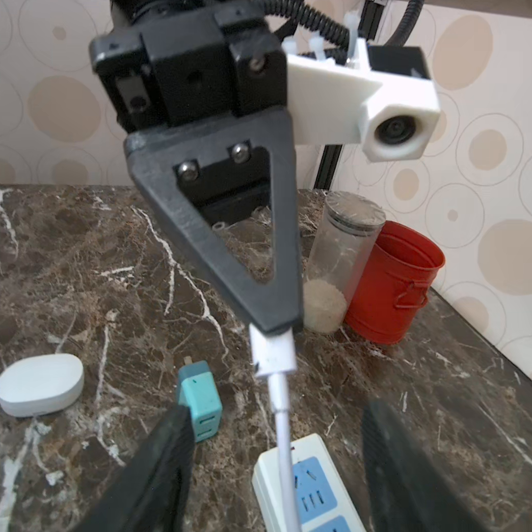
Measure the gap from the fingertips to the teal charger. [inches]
8.3
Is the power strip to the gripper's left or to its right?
right
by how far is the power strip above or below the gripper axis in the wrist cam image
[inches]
down by 7.5
